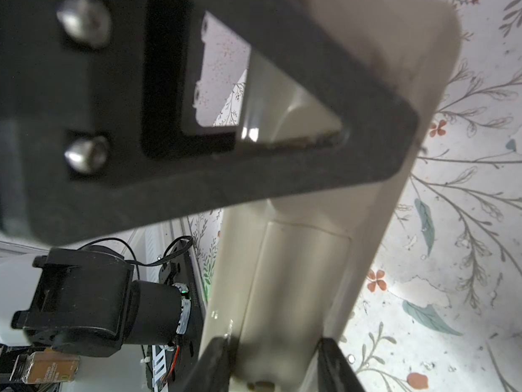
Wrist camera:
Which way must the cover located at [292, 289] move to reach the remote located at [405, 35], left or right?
right
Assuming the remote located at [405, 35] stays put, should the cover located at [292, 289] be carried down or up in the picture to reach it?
up
